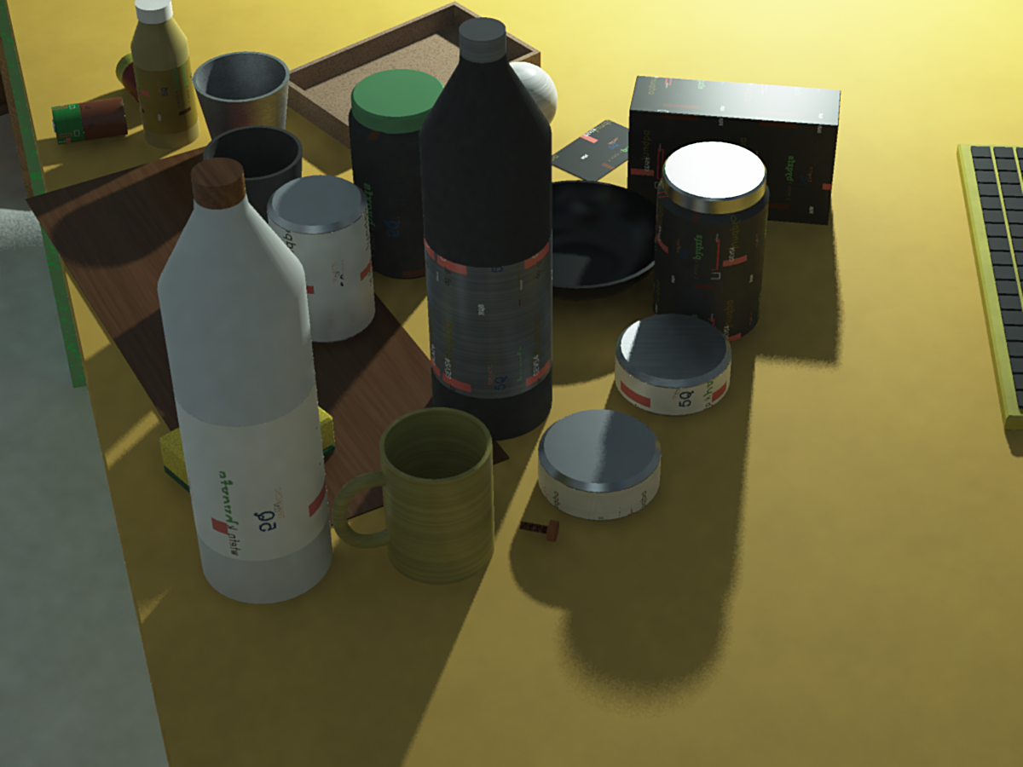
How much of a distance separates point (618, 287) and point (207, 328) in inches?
17.42

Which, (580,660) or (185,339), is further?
(580,660)

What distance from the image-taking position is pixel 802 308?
60.56 inches

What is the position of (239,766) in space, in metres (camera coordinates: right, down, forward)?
(-0.165, 0.232, 1.201)

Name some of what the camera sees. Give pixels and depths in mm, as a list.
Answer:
- can [598, 464]: 1352 mm
- box [748, 123]: 1572 mm

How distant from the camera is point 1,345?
250.6 cm

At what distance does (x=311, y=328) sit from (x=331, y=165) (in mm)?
250

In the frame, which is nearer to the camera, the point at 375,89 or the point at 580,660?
the point at 580,660

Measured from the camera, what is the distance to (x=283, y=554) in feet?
4.194

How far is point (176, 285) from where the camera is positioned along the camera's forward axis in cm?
116.0

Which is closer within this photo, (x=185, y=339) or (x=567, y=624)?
(x=185, y=339)

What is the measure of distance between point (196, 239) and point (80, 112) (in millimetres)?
617

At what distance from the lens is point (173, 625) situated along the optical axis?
129.1 cm

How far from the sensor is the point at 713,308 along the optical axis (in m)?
1.475

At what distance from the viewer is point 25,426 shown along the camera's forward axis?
2.386 meters

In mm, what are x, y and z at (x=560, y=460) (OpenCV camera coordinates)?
(34, 53, 1356)

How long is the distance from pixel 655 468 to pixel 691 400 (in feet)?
0.304

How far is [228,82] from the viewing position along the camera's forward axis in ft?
5.586
